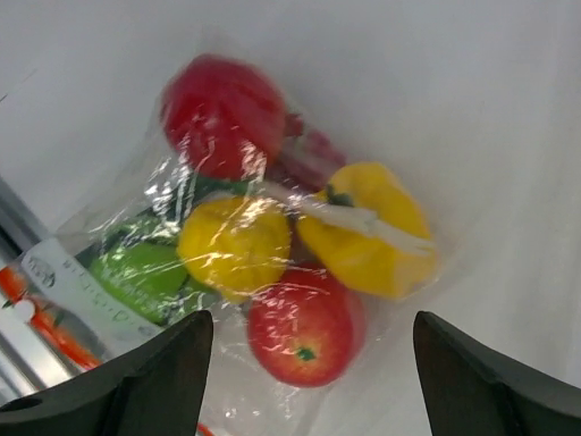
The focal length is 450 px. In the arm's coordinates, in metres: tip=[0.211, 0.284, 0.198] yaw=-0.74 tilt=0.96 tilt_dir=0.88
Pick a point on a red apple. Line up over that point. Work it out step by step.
Red apple: at (303, 327)
Spot straight below the gripper: (327, 314)
Error right in the picture ≈ -0.015 m
Error up in the picture ≈ -0.008 m
Picture right, in the arm's axes = (cos(yaw), sin(yaw)) = (cos(-0.74), sin(-0.74)) = (0.738, -0.674)
Picture up, in the arm's axes = (-sin(yaw), cos(yaw)) = (0.674, 0.738)
Move = error right × picture right + error up × picture up = -0.015 × (0.738, -0.674) + (-0.008) × (0.674, 0.738) = (-0.016, 0.004) m
New position = tip + move = (0.211, 0.284) + (-0.016, 0.004) = (0.195, 0.288) m
Distance to move = √((-0.016)² + 0.004²) = 0.016 m
Lined up to begin with (within 0.02 m)? 0.016 < 0.02, so yes
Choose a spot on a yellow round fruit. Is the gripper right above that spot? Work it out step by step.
Yellow round fruit: at (233, 245)
Spot straight below the gripper: (327, 314)
Error right in the picture ≈ -0.053 m
Error up in the picture ≈ 0.040 m
Picture right, in the arm's axes = (cos(yaw), sin(yaw)) = (cos(-0.74), sin(-0.74)) = (0.738, -0.674)
Picture up, in the arm's axes = (-sin(yaw), cos(yaw)) = (0.674, 0.738)
Move = error right × picture right + error up × picture up = -0.053 × (0.738, -0.674) + 0.040 × (0.674, 0.738) = (-0.012, 0.065) m
New position = tip + move = (0.211, 0.284) + (-0.012, 0.065) = (0.199, 0.349) m
Distance to move = √((-0.012)² + 0.065²) = 0.066 m
Lined up (within 0.02 m)? 0.066 ≥ 0.02, so no
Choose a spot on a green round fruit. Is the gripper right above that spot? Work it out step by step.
Green round fruit: at (140, 276)
Spot straight below the gripper: (327, 314)
Error right in the picture ≈ -0.112 m
Error up in the picture ≈ 0.024 m
Picture right, in the arm's axes = (cos(yaw), sin(yaw)) = (cos(-0.74), sin(-0.74)) = (0.738, -0.674)
Picture up, in the arm's axes = (-sin(yaw), cos(yaw)) = (0.674, 0.738)
Move = error right × picture right + error up × picture up = -0.112 × (0.738, -0.674) + 0.024 × (0.674, 0.738) = (-0.066, 0.093) m
New position = tip + move = (0.211, 0.284) + (-0.066, 0.093) = (0.145, 0.377) m
Distance to move = √((-0.066)² + 0.093²) = 0.114 m
Lined up (within 0.02 m)? 0.114 ≥ 0.02, so no
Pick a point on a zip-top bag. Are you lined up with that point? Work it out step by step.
Zip-top bag: at (272, 424)
Spot straight below the gripper: (327, 314)
Error right in the picture ≈ -0.046 m
Error up in the picture ≈ -0.084 m
Picture right, in the arm's axes = (cos(yaw), sin(yaw)) = (cos(-0.74), sin(-0.74)) = (0.738, -0.674)
Picture up, in the arm's axes = (-sin(yaw), cos(yaw)) = (0.674, 0.738)
Move = error right × picture right + error up × picture up = -0.046 × (0.738, -0.674) + (-0.084) × (0.674, 0.738) = (-0.091, -0.031) m
New position = tip + move = (0.211, 0.284) + (-0.091, -0.031) = (0.120, 0.253) m
Distance to move = √((-0.091)² + (-0.031)²) = 0.096 m
Lined up (within 0.02 m)? 0.096 ≥ 0.02, so no
